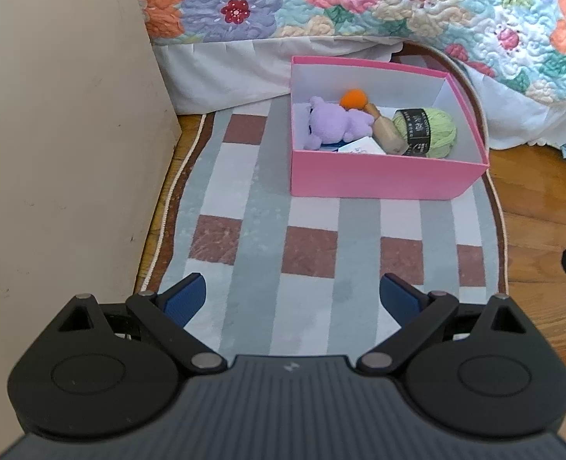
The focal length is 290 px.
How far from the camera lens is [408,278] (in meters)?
0.371

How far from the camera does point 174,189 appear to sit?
0.420 meters

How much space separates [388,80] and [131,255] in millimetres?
483

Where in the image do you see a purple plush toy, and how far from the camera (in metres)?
[334,124], 0.408 metres

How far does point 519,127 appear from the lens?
0.394 meters

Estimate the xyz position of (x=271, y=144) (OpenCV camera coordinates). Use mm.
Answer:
(-19, -136, 453)

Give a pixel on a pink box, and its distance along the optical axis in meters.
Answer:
(384,179), 0.364 meters

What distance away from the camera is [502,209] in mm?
420

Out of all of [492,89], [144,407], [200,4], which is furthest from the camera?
[492,89]

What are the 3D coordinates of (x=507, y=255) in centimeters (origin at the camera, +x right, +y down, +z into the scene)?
(38.2, 5.1, 38.6)

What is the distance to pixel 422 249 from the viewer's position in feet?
1.271

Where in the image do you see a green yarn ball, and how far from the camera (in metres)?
(426,132), 0.391 metres

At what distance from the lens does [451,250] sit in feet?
1.269

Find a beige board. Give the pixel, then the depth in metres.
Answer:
(54, 144), 0.184 metres

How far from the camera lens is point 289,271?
37.5cm

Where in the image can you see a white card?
(360, 148)

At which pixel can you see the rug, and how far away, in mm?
(309, 249), 386 mm

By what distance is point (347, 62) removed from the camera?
0.397 metres

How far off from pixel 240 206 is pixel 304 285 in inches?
5.61

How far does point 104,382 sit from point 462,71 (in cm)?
58.1

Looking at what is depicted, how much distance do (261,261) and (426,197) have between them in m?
0.266

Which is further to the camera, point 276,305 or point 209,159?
point 209,159

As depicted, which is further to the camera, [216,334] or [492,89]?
[492,89]
